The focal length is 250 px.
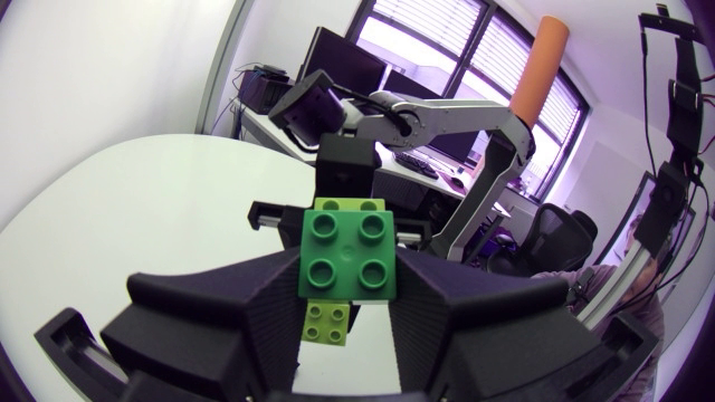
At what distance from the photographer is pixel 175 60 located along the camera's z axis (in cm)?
75.3

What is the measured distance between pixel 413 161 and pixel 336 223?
159.4cm

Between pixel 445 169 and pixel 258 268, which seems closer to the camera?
pixel 258 268

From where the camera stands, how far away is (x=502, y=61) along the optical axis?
219.1 cm

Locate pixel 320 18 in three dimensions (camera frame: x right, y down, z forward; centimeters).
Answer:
(-21.1, -135.6, 179.4)

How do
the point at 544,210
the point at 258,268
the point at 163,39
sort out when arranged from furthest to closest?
the point at 544,210
the point at 163,39
the point at 258,268

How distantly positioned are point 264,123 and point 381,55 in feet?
5.035

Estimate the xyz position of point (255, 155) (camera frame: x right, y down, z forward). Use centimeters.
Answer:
(-31.6, -9.0, 84.9)

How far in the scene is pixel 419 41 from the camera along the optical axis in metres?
2.134

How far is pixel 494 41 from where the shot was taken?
209.4 cm

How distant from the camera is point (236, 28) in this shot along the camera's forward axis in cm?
68.1

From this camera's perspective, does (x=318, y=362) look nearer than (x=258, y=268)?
No

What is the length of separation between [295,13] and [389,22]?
34.99 inches

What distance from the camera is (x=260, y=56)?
1833 millimetres

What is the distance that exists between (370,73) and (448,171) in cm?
97.6

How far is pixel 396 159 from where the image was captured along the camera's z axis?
154.1 cm

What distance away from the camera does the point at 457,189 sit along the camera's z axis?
1.564 metres

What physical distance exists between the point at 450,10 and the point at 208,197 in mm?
2663

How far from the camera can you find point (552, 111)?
7.648ft

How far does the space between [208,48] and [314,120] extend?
44.39 inches

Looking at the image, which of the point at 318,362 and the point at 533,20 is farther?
the point at 533,20

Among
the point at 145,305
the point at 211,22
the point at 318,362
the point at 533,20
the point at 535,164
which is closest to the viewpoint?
the point at 145,305

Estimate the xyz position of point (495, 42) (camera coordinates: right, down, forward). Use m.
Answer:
(1.626, -1.501, 2.098)
